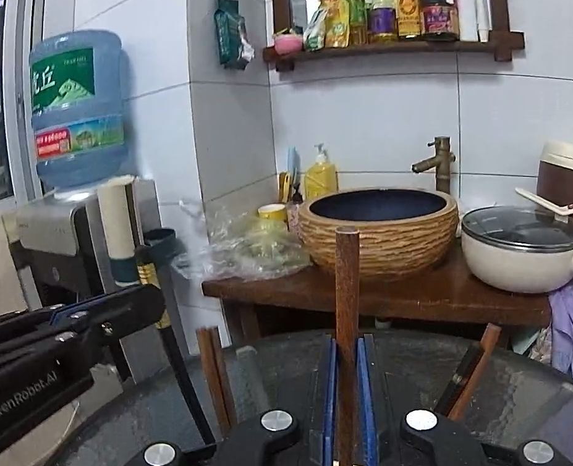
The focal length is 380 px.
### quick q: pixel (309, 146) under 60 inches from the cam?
yes

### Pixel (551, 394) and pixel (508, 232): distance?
I get 14.2 inches.

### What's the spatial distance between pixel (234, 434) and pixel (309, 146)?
Roughly 45.7 inches.

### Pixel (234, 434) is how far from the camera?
Roughly 2.9 inches from the viewpoint.

